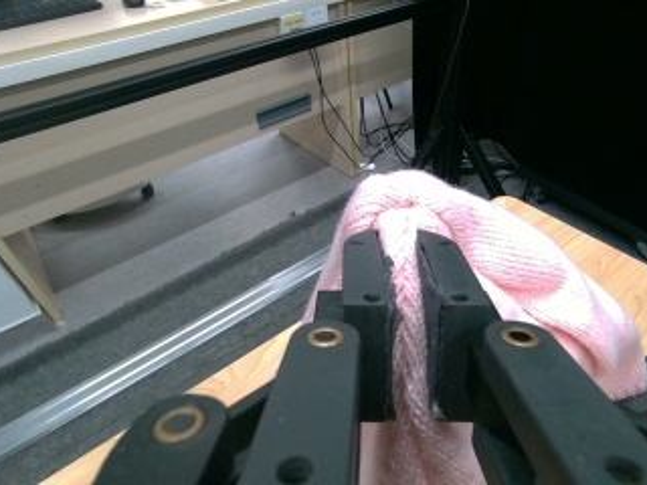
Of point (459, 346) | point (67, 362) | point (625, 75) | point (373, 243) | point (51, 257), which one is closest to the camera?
point (459, 346)

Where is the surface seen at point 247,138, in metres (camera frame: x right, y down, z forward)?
(-0.246, -0.341, 1.456)

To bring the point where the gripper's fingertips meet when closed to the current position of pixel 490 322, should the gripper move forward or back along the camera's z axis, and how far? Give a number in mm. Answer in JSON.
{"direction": "back", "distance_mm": 35}

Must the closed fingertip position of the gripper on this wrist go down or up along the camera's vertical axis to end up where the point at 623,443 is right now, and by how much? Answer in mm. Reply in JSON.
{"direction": "down", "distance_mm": 16}

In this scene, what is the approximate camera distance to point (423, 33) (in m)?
1.330

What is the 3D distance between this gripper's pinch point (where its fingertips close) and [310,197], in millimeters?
1626

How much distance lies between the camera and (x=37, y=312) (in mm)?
1301

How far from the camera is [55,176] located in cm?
118.2

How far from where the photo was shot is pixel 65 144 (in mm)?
1159

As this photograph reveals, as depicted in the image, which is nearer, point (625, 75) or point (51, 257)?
point (625, 75)

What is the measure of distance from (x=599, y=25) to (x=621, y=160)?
15.07 inches

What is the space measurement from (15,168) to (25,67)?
0.876 ft

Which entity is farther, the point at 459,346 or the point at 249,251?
the point at 249,251

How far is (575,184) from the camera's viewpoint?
4.566 feet

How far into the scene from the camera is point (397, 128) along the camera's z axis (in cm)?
204.8

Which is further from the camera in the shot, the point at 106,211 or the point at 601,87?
the point at 106,211

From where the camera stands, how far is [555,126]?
4.455ft

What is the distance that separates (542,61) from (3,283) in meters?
1.657

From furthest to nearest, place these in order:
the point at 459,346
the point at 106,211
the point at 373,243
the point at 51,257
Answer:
1. the point at 106,211
2. the point at 51,257
3. the point at 373,243
4. the point at 459,346

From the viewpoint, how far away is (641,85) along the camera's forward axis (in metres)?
1.091

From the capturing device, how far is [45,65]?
3.274ft

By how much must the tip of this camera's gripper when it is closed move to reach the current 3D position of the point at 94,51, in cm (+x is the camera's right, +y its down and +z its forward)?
(-54.5, -44.8, 93.0)

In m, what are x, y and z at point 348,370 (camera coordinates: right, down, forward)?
(0.004, 0.019, 0.064)

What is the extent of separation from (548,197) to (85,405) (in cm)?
157.2

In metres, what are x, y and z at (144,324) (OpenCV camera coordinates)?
(-0.527, 0.243, 1.332)

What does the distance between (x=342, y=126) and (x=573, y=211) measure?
0.890 m

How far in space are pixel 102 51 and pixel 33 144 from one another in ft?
0.953
